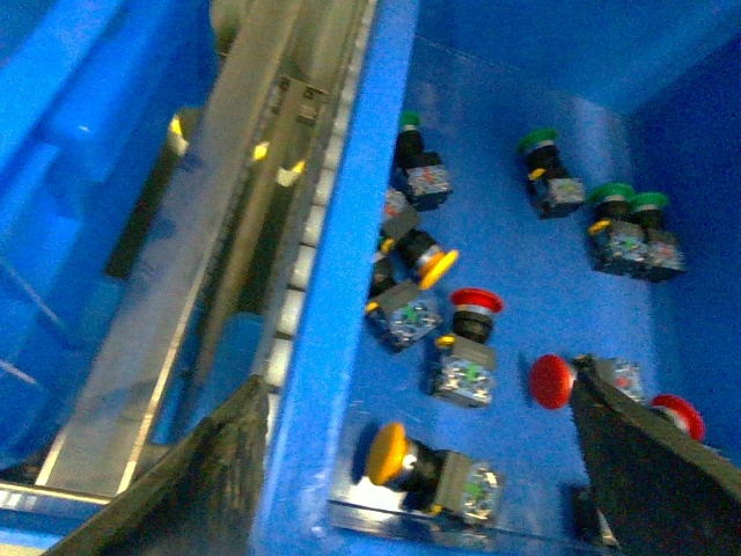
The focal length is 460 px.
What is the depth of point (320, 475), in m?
0.130
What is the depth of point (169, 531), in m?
0.063
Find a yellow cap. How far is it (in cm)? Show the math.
Location: (384, 463)
Opposite edges: (379, 484), (396, 423)
Span in pixels = √((396 - 379)² + (484 - 423)²) = 63 px
Physical span ≈ 3.4 cm
Distance from the camera = focal length × physical span / span in pixels = 460 × 3.4 / 63 = 24.8 cm
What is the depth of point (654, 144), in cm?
46.7
